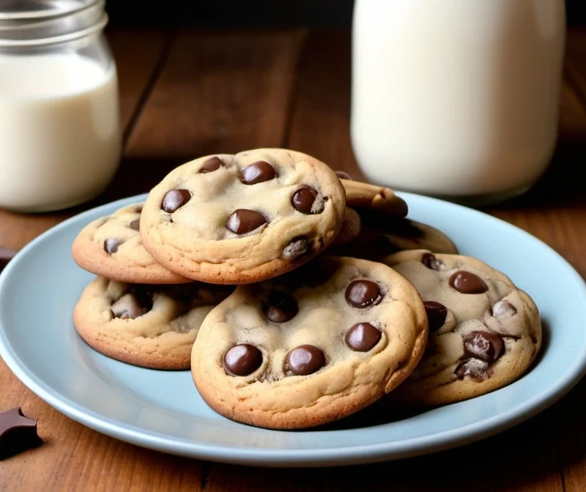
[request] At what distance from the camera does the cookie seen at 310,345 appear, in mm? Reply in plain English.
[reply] Measured from the camera, the cookie seen at 310,345 is 451 millimetres away.
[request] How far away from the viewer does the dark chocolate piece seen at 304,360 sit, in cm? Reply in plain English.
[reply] In camera coordinates, the dark chocolate piece seen at 304,360 has a depth of 44.4 centimetres.
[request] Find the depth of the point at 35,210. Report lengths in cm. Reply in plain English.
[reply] The distance between the lens and the point at 35,210 is 64.3 centimetres.
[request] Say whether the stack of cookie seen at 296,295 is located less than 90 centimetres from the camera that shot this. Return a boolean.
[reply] True
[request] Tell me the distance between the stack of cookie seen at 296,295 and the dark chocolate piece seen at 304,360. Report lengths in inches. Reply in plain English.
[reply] As the crow flies, the stack of cookie seen at 296,295 to the dark chocolate piece seen at 304,360 is 1.5 inches.
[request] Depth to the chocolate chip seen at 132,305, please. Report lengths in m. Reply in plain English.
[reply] The estimated depth of the chocolate chip seen at 132,305 from the camera is 0.498 metres.
